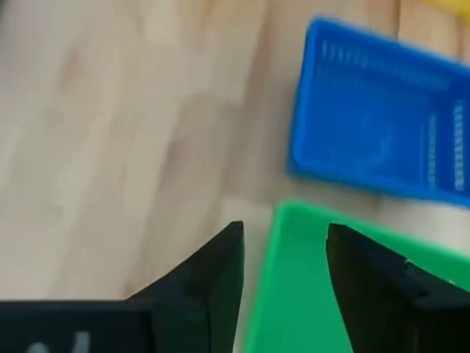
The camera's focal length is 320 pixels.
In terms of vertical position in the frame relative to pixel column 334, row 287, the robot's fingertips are further up.
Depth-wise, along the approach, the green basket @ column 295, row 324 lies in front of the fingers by 8.7 centimetres.
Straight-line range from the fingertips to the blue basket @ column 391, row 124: 22.7 centimetres.
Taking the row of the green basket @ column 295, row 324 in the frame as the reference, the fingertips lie above it.
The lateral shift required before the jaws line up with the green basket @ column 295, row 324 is 1.5 centimetres right.
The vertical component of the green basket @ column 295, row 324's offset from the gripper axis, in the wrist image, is 12.7 centimetres down.
